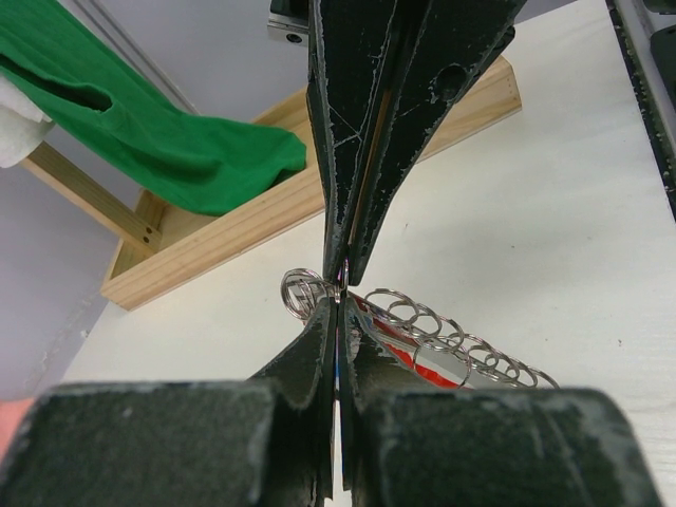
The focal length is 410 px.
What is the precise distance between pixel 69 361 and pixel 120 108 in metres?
0.380

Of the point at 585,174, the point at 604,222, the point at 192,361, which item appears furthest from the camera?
the point at 192,361

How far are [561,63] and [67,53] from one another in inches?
21.36

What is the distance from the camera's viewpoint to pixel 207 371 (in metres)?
0.421

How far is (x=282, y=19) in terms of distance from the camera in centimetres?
14.7

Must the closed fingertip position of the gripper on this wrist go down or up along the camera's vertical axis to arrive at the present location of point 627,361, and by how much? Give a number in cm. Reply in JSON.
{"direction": "down", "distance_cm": 4.6}

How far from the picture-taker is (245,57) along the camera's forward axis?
71.2cm

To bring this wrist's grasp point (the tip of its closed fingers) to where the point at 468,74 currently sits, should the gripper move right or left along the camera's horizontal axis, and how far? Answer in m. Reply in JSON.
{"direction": "right", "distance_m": 0.033}

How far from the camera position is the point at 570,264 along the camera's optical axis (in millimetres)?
297

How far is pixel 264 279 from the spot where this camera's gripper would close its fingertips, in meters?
0.330

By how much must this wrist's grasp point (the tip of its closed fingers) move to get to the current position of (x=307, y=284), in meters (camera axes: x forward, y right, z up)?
(0.016, -0.012, 0.006)

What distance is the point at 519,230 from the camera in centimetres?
33.7

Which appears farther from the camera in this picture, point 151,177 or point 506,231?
point 151,177

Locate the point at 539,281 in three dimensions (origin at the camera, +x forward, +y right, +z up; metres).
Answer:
(0.301, 0.143, -0.021)

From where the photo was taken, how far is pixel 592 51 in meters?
0.427

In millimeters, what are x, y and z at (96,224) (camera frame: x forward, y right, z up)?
(660, -400, 46)

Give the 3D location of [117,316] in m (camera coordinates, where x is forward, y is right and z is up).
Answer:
(0.583, -0.324, -0.091)

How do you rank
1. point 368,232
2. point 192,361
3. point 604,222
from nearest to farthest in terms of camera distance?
point 368,232, point 604,222, point 192,361

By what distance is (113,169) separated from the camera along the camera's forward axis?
2.173 feet

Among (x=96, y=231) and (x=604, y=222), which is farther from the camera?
(x=96, y=231)

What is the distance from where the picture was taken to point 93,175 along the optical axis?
627 mm

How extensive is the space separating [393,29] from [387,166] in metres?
0.036

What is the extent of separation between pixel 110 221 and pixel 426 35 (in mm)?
593

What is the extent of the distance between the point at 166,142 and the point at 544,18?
0.502 metres

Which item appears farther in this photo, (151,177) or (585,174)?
(151,177)

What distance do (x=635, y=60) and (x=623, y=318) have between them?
0.276m

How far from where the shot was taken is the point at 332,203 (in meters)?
0.130
